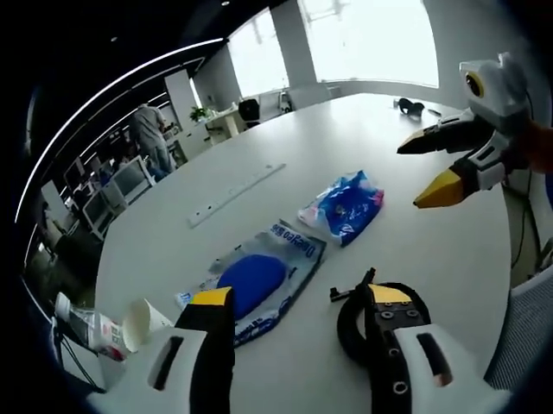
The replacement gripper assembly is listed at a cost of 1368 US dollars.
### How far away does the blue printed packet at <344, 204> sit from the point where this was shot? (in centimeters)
Somewhere near 29.5 centimeters.

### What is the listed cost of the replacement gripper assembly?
1368 US dollars

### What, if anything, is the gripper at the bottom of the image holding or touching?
The gripper's fingers are open and do not appear to be clearly grasping anything, although a blue object and a black ring-shaped object lie near the fingertips.

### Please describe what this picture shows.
The picture shows a wide-angle view of a pale tabletop in an office, with printed packets, a blue rounded object, a long white strip and a black ring-shaped object on it, yellow-tipped gripper fingers in the foreground and at the right, and a standing person in the background.

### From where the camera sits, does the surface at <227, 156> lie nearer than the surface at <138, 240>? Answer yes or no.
no

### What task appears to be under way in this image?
A gripper appears to be handling or sorting items on a tabletop.

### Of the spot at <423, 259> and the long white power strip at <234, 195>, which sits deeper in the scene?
The long white power strip is further.

